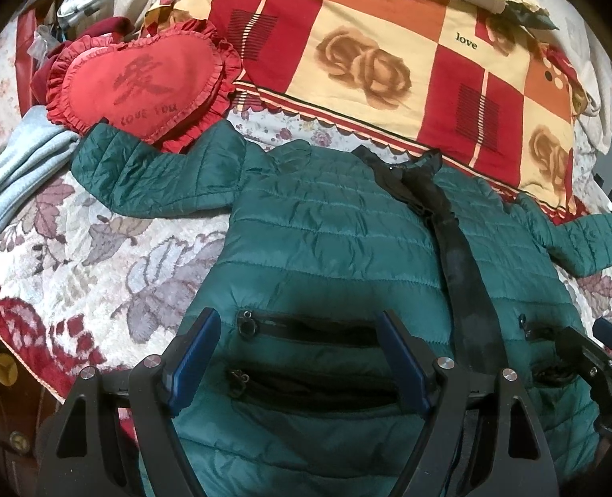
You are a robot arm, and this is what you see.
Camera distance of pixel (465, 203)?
323 millimetres
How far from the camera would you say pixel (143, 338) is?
172 millimetres
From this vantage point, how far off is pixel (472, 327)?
160 millimetres
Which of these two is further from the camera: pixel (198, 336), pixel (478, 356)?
pixel (478, 356)
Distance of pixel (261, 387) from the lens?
134 millimetres
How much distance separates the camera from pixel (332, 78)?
397 millimetres
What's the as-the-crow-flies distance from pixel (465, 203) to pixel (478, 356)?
264 millimetres
